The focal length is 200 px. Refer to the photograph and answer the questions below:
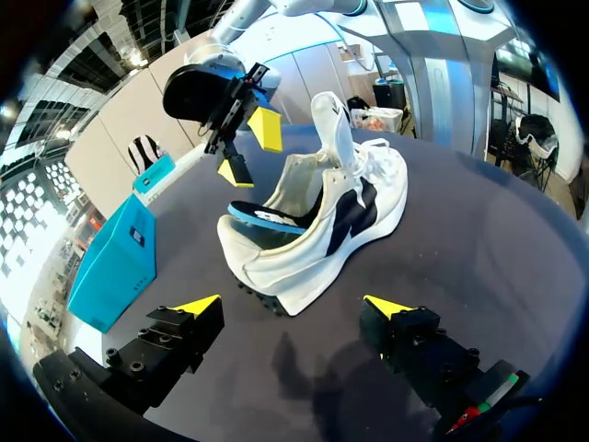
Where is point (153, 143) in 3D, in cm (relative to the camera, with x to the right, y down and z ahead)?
(-121.2, -70.9, 125.2)

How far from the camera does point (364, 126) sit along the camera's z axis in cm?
199.1

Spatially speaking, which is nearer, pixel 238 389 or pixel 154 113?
pixel 238 389

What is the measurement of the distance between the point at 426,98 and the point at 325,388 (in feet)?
2.641

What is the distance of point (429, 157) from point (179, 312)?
0.425 m

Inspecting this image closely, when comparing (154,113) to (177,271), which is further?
(154,113)

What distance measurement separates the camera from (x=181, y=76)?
132 millimetres

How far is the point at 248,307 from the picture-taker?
0.761 feet

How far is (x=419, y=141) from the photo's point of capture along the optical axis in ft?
1.126

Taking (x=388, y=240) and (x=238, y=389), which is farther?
(x=388, y=240)

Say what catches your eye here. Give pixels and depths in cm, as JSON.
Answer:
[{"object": "shoe", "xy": [318, 231], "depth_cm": 16.4}]

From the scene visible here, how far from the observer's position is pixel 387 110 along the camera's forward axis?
1.855 m

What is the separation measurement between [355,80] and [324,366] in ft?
10.575

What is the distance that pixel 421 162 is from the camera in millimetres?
295

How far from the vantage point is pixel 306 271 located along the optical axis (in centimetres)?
18.0

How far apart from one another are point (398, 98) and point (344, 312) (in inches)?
101.13

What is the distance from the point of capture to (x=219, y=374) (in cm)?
17.3

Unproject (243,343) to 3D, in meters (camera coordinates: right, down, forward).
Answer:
(-0.060, 0.142, 0.197)
